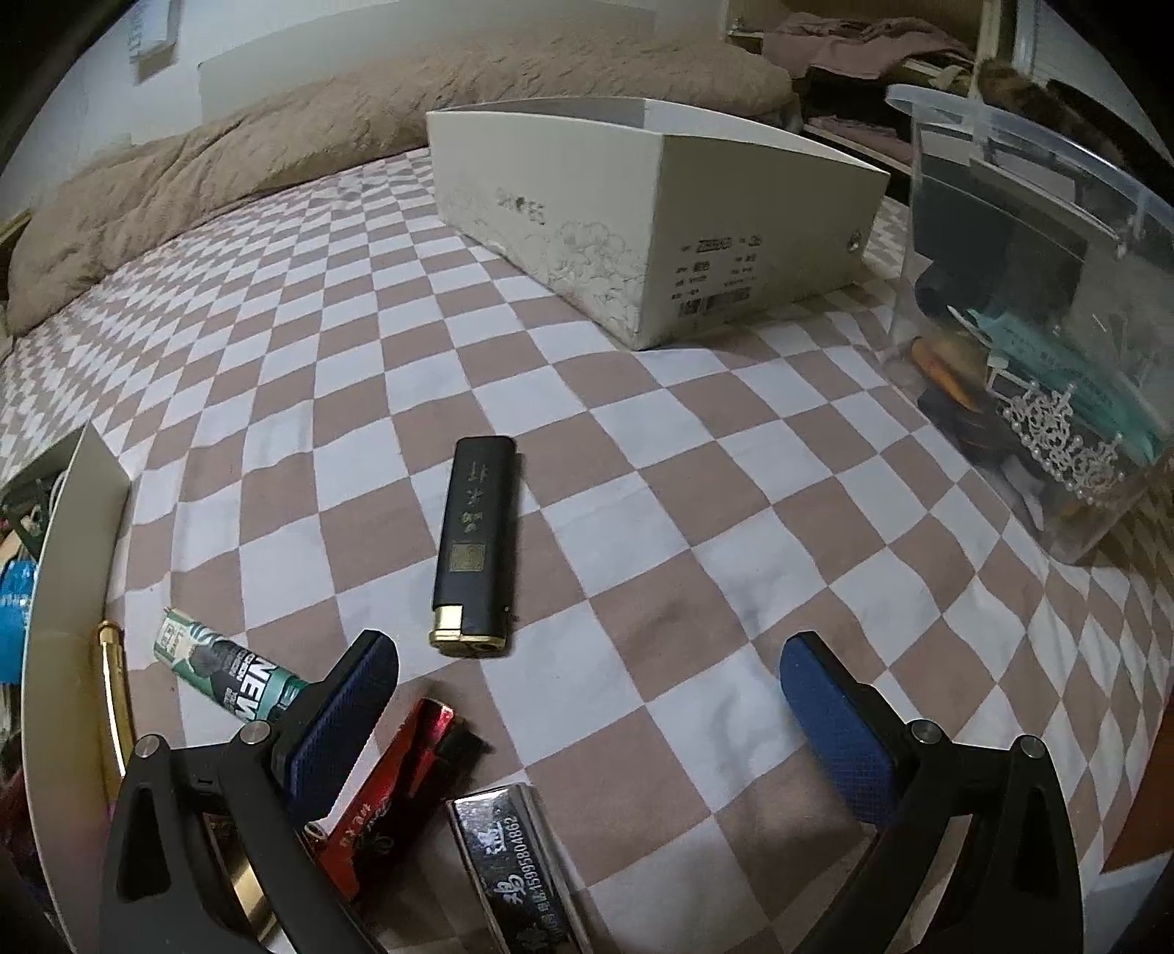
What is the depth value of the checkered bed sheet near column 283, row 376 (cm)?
Approximately 20.4 cm.
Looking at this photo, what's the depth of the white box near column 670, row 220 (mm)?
Approximately 171 mm.
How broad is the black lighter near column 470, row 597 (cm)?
Approximately 2.3 cm.
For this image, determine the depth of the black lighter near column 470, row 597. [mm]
Approximately 128 mm.
